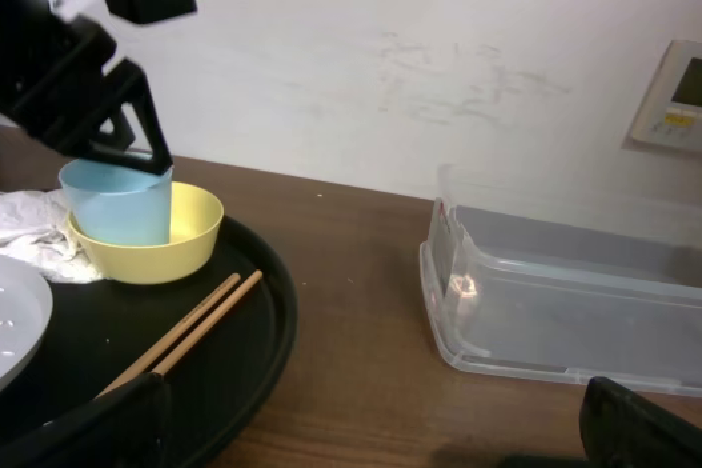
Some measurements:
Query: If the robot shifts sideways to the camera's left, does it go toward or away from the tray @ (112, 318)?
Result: toward
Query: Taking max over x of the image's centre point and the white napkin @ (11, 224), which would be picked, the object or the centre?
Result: the centre
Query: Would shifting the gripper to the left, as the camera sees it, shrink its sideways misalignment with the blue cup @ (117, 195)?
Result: yes
